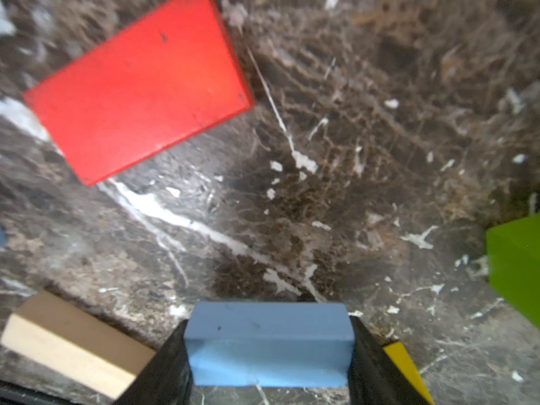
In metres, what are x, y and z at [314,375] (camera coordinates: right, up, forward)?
(0.017, -0.061, 0.086)

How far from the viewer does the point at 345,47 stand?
0.231 feet

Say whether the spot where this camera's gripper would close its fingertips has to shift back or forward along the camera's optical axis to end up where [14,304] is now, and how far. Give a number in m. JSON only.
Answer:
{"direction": "forward", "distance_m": 0.021}

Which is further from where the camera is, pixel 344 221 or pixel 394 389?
pixel 344 221

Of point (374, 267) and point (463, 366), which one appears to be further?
point (463, 366)

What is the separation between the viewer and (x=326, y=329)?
0.083 metres

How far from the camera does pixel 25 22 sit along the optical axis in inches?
2.78

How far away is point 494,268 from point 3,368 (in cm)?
26.5

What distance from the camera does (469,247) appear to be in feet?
0.312

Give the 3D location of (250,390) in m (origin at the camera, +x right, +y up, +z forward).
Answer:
(-0.012, -0.104, 0.136)

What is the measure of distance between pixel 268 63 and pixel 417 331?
132 mm

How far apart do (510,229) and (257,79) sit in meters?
0.107

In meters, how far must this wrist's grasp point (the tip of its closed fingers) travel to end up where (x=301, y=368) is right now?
0.017

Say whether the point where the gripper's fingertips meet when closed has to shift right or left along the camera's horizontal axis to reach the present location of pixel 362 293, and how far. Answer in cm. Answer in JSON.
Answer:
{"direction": "right", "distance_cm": 4.3}

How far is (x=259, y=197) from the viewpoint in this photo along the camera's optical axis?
0.090 metres

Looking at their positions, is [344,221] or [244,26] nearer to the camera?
[244,26]

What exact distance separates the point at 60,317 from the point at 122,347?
1.22 inches

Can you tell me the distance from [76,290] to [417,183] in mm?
160

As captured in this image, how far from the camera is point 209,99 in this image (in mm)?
63

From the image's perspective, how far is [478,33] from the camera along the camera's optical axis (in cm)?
6.8

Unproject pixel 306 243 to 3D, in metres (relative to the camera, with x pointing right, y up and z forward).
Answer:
(0.015, -0.016, 0.097)

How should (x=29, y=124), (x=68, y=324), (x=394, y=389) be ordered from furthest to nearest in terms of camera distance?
1. (x=68, y=324)
2. (x=29, y=124)
3. (x=394, y=389)

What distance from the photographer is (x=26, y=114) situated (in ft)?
0.266

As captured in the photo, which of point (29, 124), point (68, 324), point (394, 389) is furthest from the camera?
point (68, 324)

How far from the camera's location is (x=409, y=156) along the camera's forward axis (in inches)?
3.23

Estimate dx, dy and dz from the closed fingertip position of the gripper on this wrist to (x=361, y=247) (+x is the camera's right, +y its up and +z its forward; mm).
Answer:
(39, 32, 1)
